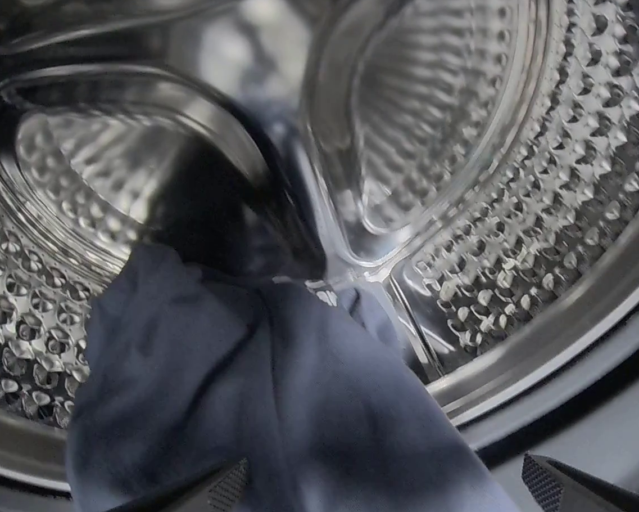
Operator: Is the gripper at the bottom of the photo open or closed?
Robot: The gripper is open, as its two fingertips are apart.
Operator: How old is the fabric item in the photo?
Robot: Its age cannot be determined.
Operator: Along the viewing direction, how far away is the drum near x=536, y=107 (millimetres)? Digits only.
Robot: 216
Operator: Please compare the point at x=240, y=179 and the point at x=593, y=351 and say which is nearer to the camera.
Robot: point at x=593, y=351
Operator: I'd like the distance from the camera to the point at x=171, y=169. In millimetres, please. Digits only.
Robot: 237
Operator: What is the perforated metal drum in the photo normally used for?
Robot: It is normally used for holding and tumbling laundry while it is washed or dried.
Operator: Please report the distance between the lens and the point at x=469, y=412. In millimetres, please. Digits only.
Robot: 113
